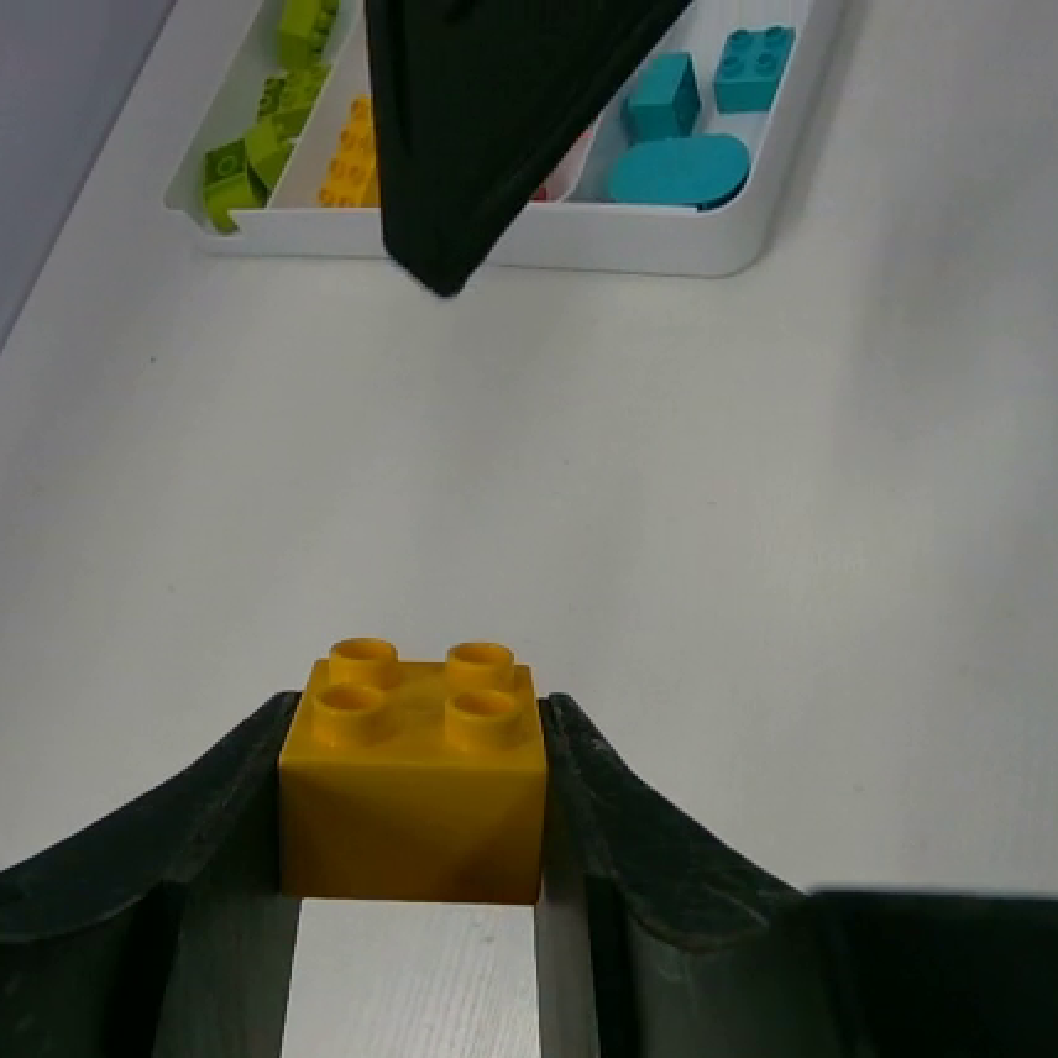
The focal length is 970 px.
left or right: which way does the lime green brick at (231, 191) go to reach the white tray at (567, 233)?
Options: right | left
right
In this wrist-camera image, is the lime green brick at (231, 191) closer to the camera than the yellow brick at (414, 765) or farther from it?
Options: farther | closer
farther
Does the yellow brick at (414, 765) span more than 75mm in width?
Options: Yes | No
No
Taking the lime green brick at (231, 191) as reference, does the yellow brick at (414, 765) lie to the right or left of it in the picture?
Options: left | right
right
